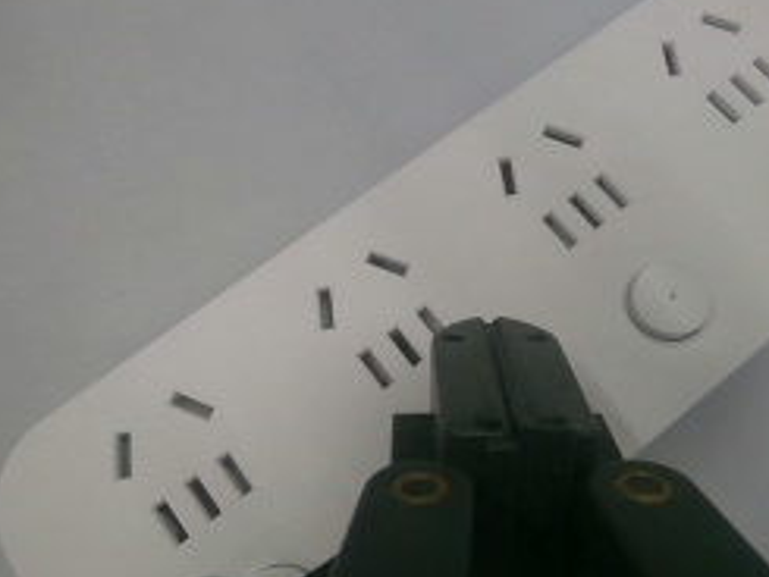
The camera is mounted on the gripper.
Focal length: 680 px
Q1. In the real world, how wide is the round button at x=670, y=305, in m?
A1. ~0.014 metres

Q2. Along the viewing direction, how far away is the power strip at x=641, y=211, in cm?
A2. ~12.5 centimetres

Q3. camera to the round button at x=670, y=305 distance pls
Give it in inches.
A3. ~4.7 inches

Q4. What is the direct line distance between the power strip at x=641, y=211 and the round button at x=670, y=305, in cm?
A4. ~1.9 centimetres

